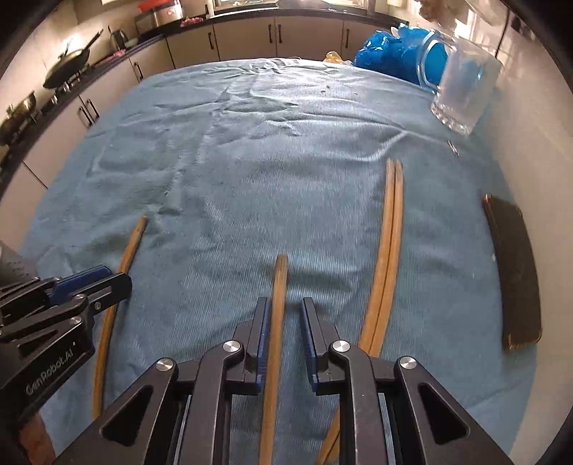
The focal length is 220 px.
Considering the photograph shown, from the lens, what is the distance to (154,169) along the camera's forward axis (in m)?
0.183

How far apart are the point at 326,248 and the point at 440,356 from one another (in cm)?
11.5

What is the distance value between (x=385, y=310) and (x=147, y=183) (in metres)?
0.224

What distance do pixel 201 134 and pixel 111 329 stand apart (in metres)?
0.204

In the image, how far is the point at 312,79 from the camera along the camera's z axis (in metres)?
0.256

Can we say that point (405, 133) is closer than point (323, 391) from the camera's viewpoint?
No

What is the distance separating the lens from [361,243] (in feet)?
0.475

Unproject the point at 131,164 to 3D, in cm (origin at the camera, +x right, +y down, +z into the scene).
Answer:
(-16.8, -9.1, 19.0)

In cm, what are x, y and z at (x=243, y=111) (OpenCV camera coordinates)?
(-4.5, -15.6, 21.6)

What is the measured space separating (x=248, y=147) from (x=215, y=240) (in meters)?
0.097

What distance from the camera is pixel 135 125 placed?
0.752 feet

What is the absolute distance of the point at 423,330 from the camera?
0.117 m

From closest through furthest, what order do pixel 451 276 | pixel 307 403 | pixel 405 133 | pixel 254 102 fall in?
pixel 307 403
pixel 451 276
pixel 405 133
pixel 254 102

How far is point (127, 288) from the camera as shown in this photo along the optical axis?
125mm

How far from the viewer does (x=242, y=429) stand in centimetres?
9.6

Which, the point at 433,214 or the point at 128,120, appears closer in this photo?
the point at 433,214

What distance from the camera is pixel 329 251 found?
143 mm
